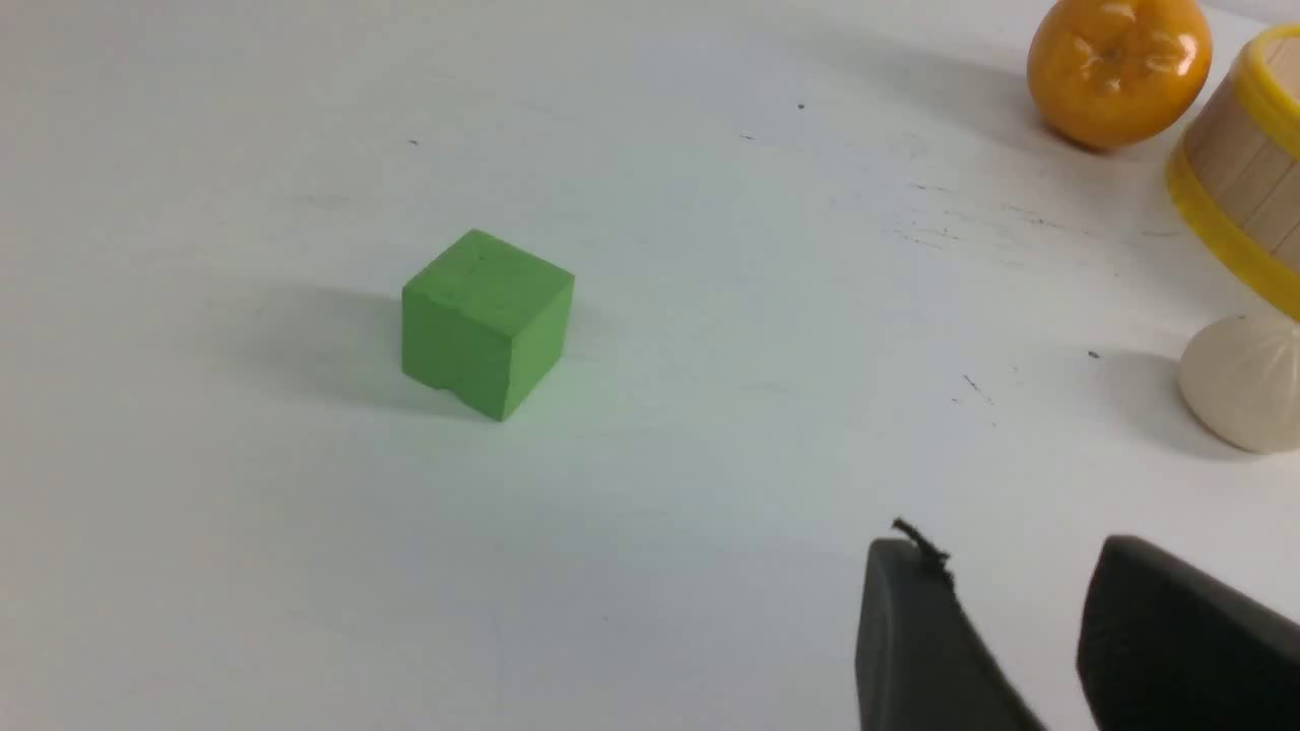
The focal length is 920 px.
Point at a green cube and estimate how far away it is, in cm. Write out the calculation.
Pixel: (490, 297)
Endpoints: (448, 389), (518, 249)
Apparent span = √((518 − 448)² + (389 − 249)²) = 157 px
Real span ≈ 4.6 cm
Depth = focal length × real span ÷ apparent span = 920 × 4.6 ÷ 157 = 27.0 cm
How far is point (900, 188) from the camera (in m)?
0.409
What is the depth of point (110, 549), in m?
0.218
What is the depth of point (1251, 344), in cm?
31.5
